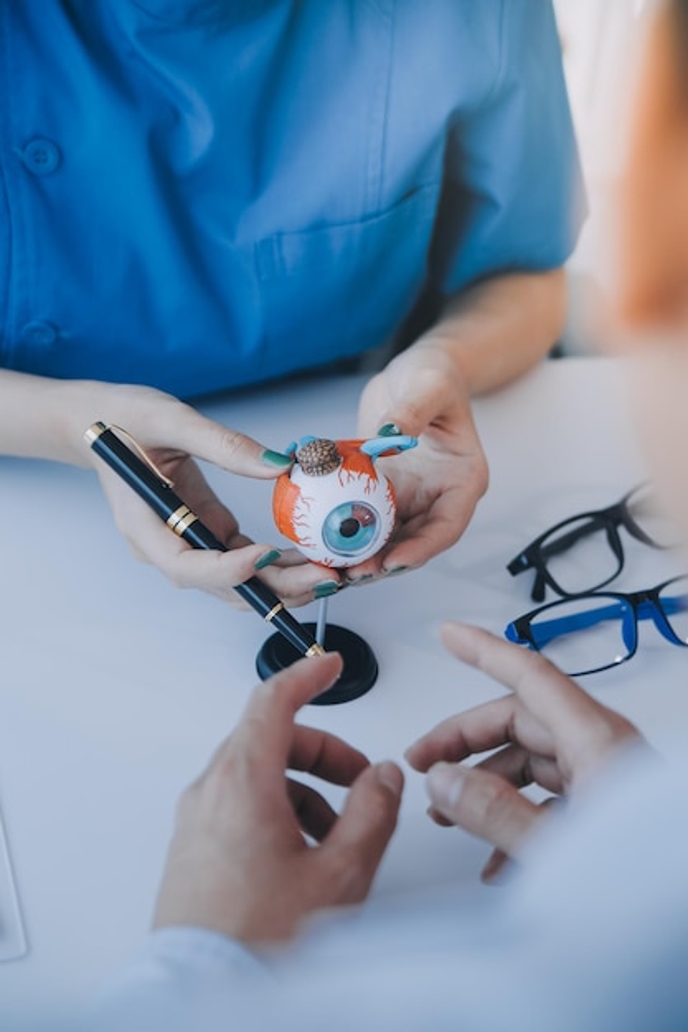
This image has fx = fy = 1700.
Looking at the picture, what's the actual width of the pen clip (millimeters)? 4 millimetres
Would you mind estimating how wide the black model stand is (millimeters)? 51 millimetres
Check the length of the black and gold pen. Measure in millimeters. 138 millimetres
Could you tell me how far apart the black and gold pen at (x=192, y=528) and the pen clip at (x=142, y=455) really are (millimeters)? 38 millimetres
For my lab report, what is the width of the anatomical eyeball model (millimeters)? 57 millimetres
